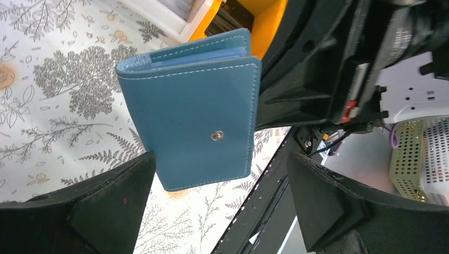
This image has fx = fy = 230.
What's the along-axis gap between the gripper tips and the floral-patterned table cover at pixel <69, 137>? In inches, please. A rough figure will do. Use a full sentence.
The remaining forward travel before the fingers are even with the floral-patterned table cover at pixel <69, 137> is 3 inches.
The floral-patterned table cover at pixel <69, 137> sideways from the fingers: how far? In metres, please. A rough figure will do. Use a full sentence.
The lateral move that lines the hand up with the floral-patterned table cover at pixel <69, 137> is 0.18 metres to the left.
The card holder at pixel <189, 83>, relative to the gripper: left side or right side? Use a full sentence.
Relative to the gripper, the card holder at pixel <189, 83> is on the left.
